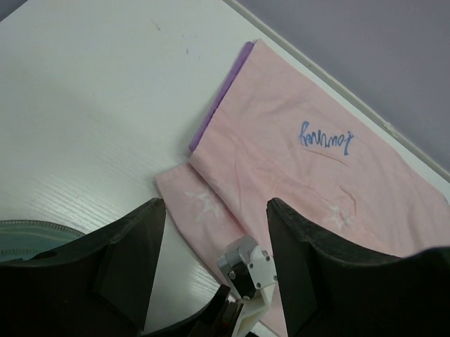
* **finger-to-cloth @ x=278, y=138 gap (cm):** 29.9
